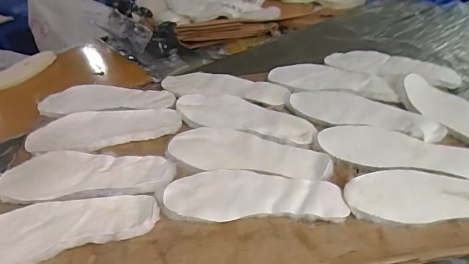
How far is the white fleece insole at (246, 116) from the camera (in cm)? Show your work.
Endpoints: (175, 105), (316, 129)
Real span ≈ 27.3 cm
Span in pixels = √((316 - 175)² + (129 - 105)²) = 143 px
Focal length ≈ 340 px
Depth = focal length × real span / span in pixels = 340 × 27.3 / 143 = 64.9 cm
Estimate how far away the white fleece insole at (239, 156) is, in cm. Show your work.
Endpoints: (167, 146), (332, 160)
Real span ≈ 28.3 cm
Span in pixels = √((332 - 167)² + (160 - 146)²) = 166 px
Depth = focal length × real span / span in pixels = 340 × 28.3 / 166 = 58.0 cm
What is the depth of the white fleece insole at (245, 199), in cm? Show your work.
Endpoints: (162, 195), (341, 195)
Real span ≈ 26.8 cm
Span in pixels = 341 - 162 = 179 px
Depth = focal length × real span / span in pixels = 340 × 26.8 / 179 = 50.9 cm
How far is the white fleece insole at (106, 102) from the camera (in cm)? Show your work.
Endpoints: (37, 106), (174, 94)
Real span ≈ 28.7 cm
Span in pixels = √((174 - 37)² + (106 - 94)²) = 138 px
Depth = focal length × real span / span in pixels = 340 × 28.7 / 138 = 70.7 cm
